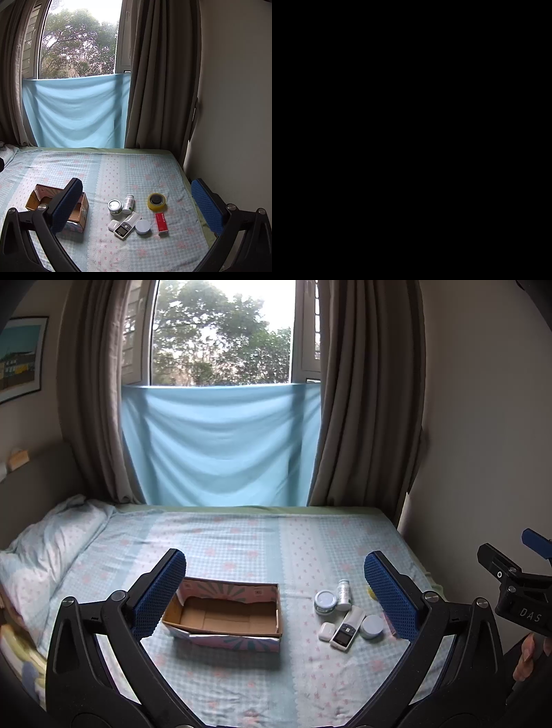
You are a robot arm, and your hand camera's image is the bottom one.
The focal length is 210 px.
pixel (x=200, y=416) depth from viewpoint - 1079mm
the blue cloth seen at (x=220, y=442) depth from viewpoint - 1148mm
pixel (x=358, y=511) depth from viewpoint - 1066mm
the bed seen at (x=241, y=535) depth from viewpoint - 888mm
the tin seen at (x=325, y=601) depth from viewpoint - 570mm
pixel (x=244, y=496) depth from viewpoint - 1298mm
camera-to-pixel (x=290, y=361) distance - 1013mm
